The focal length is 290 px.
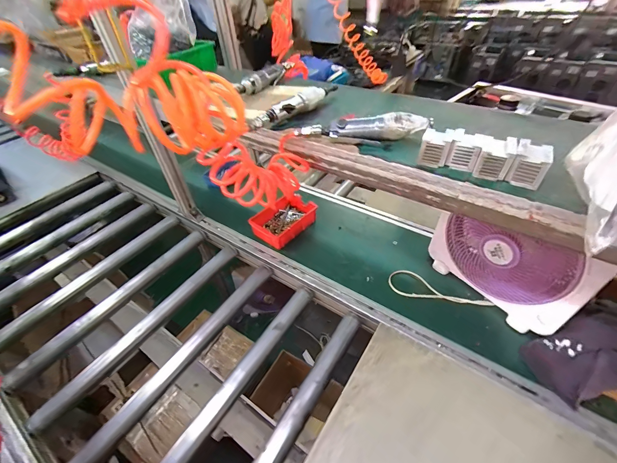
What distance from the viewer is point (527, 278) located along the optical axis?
59.5 cm

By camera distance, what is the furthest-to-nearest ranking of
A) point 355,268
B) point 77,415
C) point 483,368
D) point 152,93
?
point 77,415
point 355,268
point 483,368
point 152,93

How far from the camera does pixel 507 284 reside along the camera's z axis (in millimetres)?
640

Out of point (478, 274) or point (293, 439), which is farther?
point (478, 274)

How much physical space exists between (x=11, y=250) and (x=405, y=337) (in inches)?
48.01

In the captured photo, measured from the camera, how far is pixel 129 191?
1082 mm

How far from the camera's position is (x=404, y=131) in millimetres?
497

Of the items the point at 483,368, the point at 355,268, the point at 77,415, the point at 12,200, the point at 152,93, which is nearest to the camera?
the point at 152,93

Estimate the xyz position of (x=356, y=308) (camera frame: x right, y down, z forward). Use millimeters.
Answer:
(123, 199, 743)

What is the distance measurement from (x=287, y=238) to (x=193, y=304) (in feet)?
2.05

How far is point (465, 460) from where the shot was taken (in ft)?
1.64

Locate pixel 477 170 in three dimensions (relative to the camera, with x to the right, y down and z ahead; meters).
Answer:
(0.249, -0.090, 0.420)

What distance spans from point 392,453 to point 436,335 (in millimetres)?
274

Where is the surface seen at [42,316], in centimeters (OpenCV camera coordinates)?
(-72.2, 22.9, 77.7)

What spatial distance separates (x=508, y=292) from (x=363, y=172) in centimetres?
45.2

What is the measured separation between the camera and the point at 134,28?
79.4 cm

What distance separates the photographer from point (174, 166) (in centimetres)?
87.9

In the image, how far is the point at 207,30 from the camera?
1.65 metres

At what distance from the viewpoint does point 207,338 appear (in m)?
0.71

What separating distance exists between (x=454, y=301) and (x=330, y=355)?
0.34 meters

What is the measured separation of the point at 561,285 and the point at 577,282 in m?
0.03

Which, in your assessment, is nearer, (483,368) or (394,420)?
(394,420)

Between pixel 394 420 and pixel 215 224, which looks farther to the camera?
pixel 215 224
